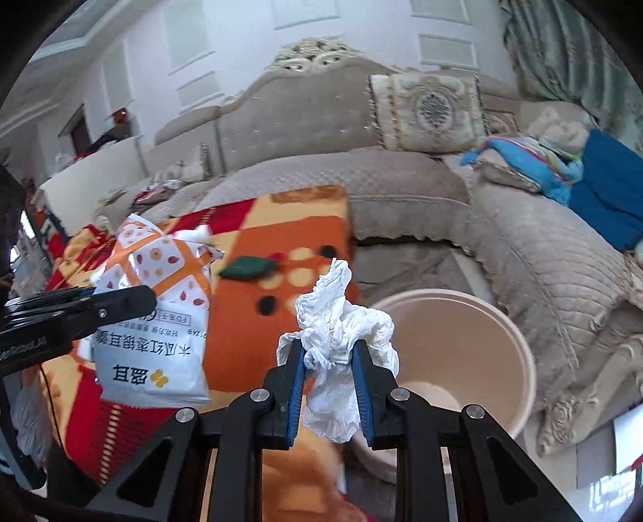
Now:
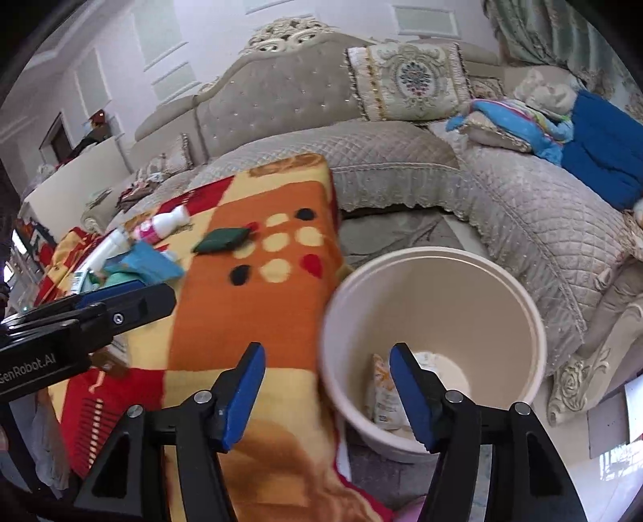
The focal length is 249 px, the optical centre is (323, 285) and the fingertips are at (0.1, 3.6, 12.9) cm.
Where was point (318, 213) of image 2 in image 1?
[339, 251]
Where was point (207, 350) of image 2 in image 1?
[235, 373]
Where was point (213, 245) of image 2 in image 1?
[238, 272]
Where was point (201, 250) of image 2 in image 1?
[227, 275]
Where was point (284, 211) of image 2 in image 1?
[308, 245]
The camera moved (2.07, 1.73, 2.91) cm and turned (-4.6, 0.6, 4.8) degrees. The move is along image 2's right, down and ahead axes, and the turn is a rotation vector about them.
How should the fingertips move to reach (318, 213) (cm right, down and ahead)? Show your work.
In image 1: (339, 251)
Lens distortion: too large to triangulate
Depth ≈ 31.8 cm
Right of the camera ≈ -0.7 cm
Down from the camera ≈ -9.4 cm
Offset = (right, down, depth) − fingertips = (-0.7, -9.4, 31.8) − (0.1, 3.6, 12.9) = (-0.8, -13.0, 18.9) cm
Between the fingers? no
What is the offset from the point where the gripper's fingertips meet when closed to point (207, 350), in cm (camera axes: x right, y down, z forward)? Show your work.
In image 1: (235, 373)
Lens distortion: too large to triangulate
Depth ≈ 19.7 cm
Right of the camera ≈ -10.2 cm
Down from the camera ≈ 5.7 cm
Offset = (right, down, depth) − fingertips = (-10.2, 5.7, 19.7) − (0.1, 3.6, 12.9) = (-10.3, 2.1, 6.8) cm
Between the fingers? no
